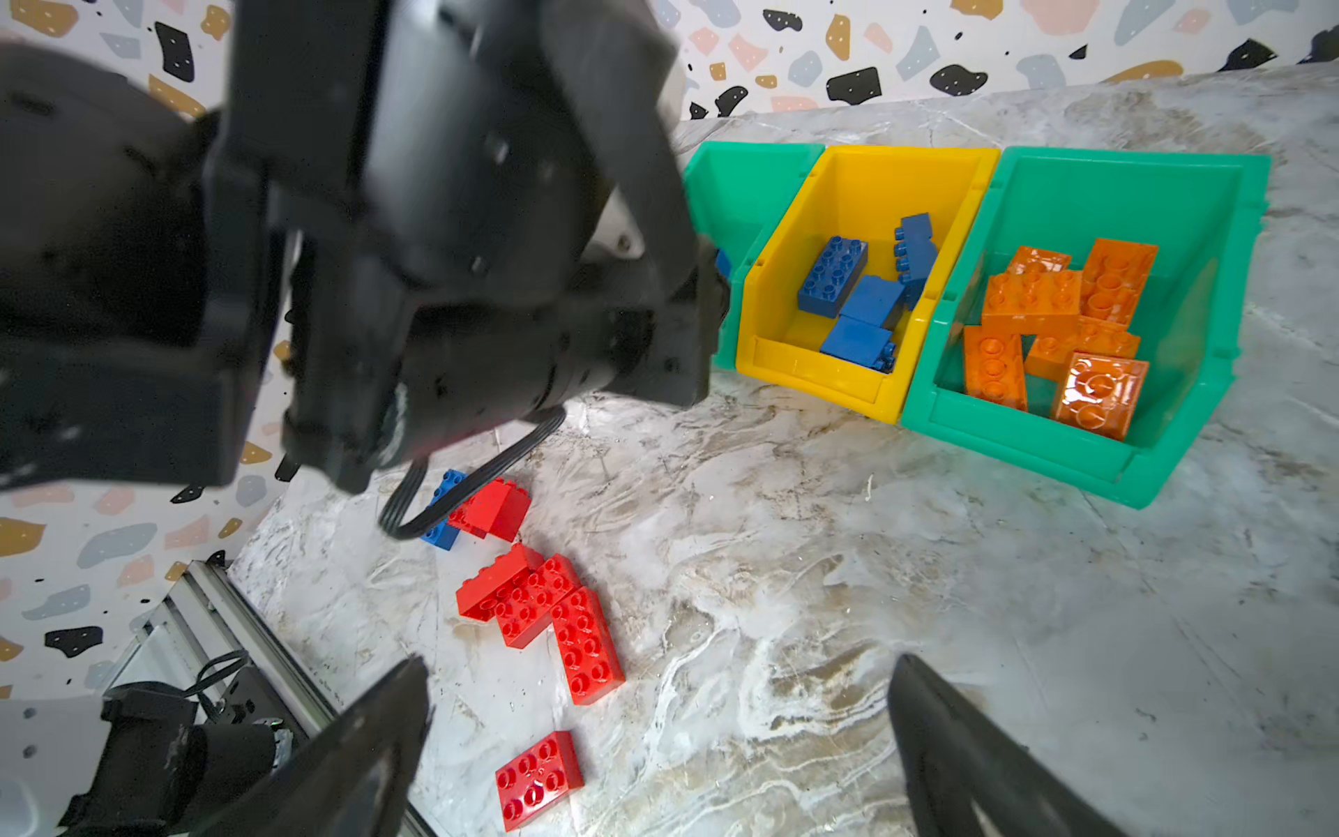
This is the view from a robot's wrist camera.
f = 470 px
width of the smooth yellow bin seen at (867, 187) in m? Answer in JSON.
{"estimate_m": 0.121}
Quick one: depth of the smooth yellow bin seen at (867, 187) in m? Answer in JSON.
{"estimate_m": 0.371}
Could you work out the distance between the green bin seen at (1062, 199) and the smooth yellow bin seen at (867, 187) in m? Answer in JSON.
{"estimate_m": 0.124}
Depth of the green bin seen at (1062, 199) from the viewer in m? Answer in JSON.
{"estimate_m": 0.303}
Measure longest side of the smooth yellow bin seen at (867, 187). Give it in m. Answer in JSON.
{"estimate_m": 0.182}
